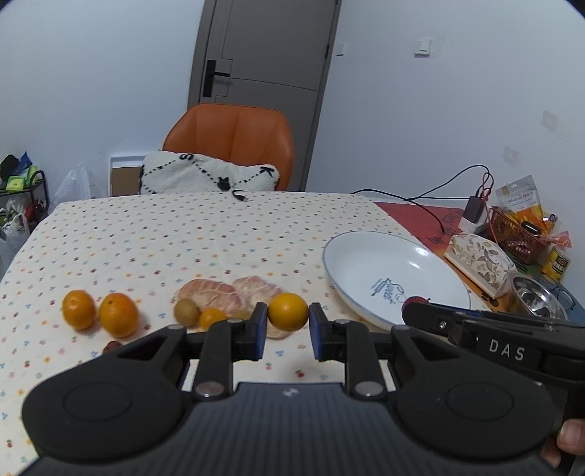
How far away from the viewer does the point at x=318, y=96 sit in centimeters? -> 164.2 centimetres
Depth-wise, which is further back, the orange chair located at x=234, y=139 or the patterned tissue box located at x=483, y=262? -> the orange chair
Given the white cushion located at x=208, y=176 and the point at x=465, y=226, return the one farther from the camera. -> the white cushion located at x=208, y=176
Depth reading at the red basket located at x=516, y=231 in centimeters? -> 55.3 centimetres
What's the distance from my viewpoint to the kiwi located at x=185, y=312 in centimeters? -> 23.4 centimetres
